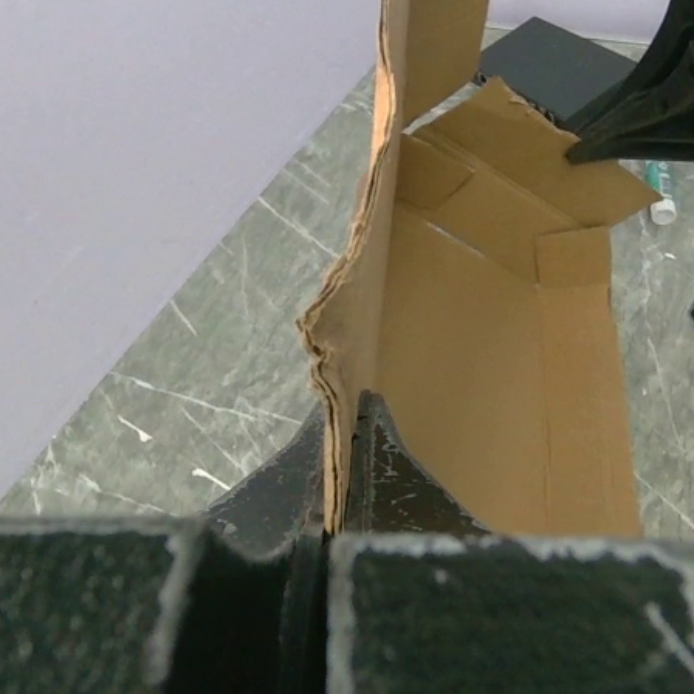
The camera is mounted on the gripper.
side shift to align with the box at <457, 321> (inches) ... right by 2.1
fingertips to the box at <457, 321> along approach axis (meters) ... 0.213
